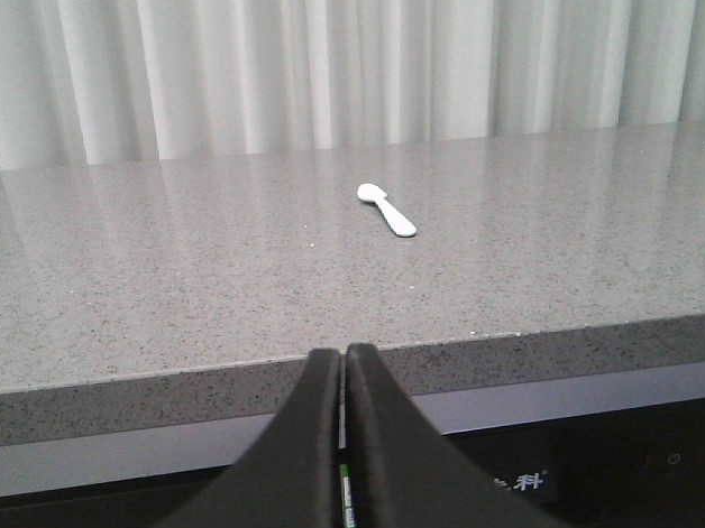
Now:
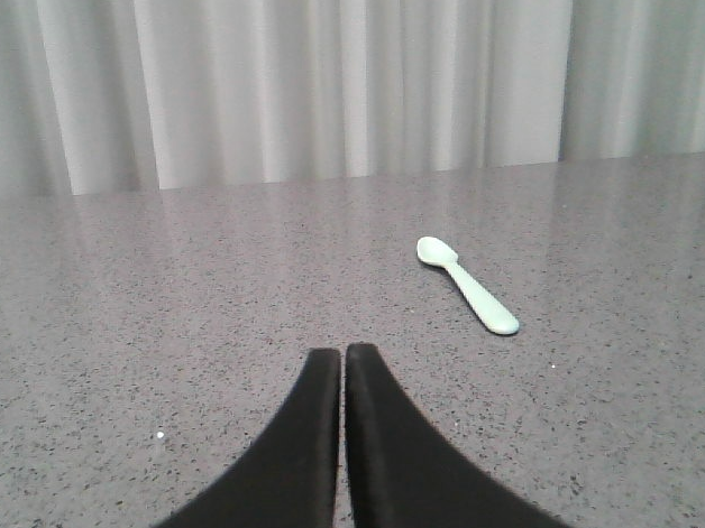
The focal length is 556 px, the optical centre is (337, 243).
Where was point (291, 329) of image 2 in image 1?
[261, 238]
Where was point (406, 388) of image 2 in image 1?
[334, 263]
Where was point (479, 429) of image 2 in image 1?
[375, 278]
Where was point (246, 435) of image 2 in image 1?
[230, 285]
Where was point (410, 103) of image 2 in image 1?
[366, 89]
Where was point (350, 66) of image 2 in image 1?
[315, 58]
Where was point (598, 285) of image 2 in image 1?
[481, 210]
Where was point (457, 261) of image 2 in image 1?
[385, 198]
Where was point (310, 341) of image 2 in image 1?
[274, 243]
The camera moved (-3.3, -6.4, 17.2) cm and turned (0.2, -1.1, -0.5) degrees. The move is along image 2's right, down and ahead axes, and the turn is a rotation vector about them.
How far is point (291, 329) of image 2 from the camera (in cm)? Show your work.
In image 1: (261, 238)
Lens distortion: small
With the camera's turn undone = (261, 238) rotated by (-0.2, 1.1, 0.5) degrees = (272, 239)
Disparity in y = 239 - 329 = -90 px
Pixels from centre = 239 - 243 = -4 px
Depth = (focal length * move down - pixels from centre * move ahead) / disparity = (556 * (-6.4) - (-4) * 17.2) / (-90) = (-3558.4 - (-68.8)) / (-90) = -3489.6 / (-90) = 38.8 cm
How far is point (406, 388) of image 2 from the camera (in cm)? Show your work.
In image 1: (334, 263)
Lens distortion: small
With the camera's turn undone = (334, 263) rotated by (-0.2, 1.1, 0.5) degrees = (344, 265)
Disparity in y = 265 - 388 = -123 px
Pixels from centre = 265 - 243 = 22 px
Depth = (focal length * move down - pixels from centre * move ahead) / disparity = (556 * (-6.4) - 22 * 17.2) / (-123) = (-3558.4 - 378.4) / (-123) = -3936.8 / (-123) = 32.0 cm
